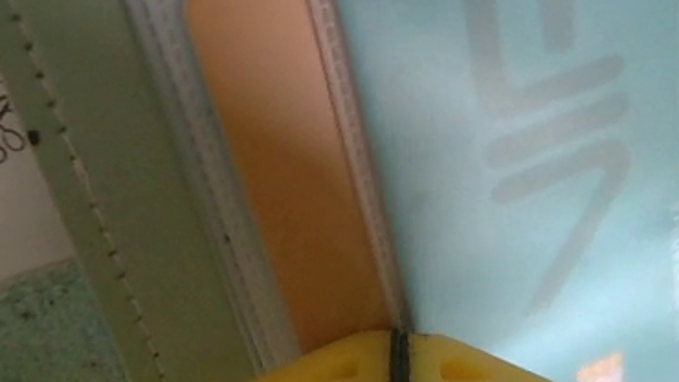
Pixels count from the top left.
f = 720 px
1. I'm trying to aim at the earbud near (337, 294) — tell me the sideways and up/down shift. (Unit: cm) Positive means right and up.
Not in frame
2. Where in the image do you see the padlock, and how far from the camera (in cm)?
Padlock not found
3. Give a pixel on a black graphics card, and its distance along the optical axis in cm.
Not found
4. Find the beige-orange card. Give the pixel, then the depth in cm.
(278, 162), 7.7 cm
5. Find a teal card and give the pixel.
(560, 125)
